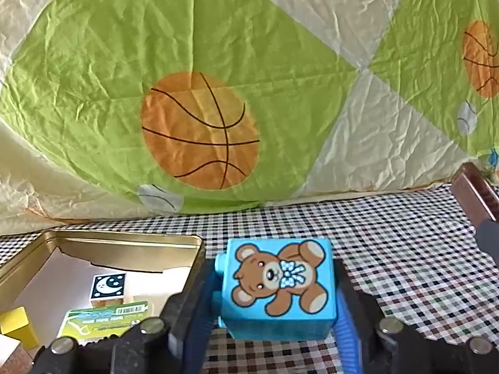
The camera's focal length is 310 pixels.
Tell me the width of the blue cube at (278, 289) in the real world.
A) 1.5 in B) 0.7 in C) 0.4 in D) 0.2 in
Answer: A)
Give me the depth of the basketball-print sheet at (116, 29).
A) 12.3 in B) 24.1 in C) 6.3 in
Answer: A)
Which one's nearer, the blue cube at (278, 289) or the gold tin tray?
A) the gold tin tray B) the blue cube
Answer: B)
